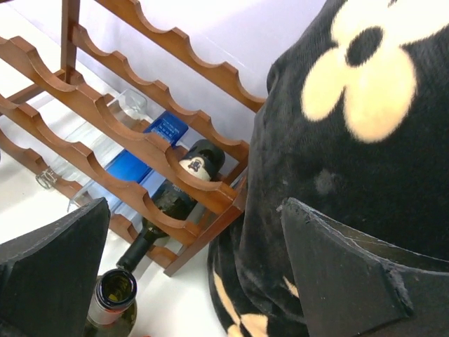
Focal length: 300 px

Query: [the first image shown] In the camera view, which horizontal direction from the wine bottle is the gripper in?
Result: right
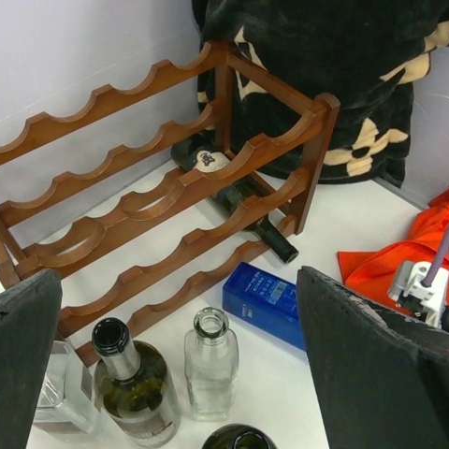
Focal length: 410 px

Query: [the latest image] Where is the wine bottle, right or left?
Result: left
